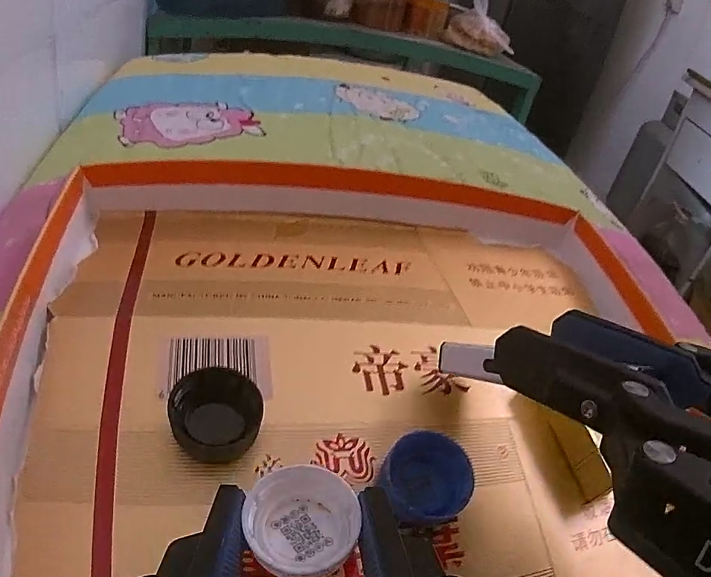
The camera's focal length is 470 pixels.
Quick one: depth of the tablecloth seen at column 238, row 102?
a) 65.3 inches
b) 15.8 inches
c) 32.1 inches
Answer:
b
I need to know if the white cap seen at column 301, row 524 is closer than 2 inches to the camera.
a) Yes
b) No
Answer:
b
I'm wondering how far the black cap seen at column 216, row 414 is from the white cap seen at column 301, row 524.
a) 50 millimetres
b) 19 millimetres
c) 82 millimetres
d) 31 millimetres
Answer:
a
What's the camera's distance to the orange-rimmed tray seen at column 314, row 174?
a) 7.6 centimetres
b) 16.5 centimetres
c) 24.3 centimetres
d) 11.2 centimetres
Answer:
c
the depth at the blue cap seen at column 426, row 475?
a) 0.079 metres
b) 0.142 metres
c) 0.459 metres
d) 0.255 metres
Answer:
b
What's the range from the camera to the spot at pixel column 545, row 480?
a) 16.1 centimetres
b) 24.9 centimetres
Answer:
a
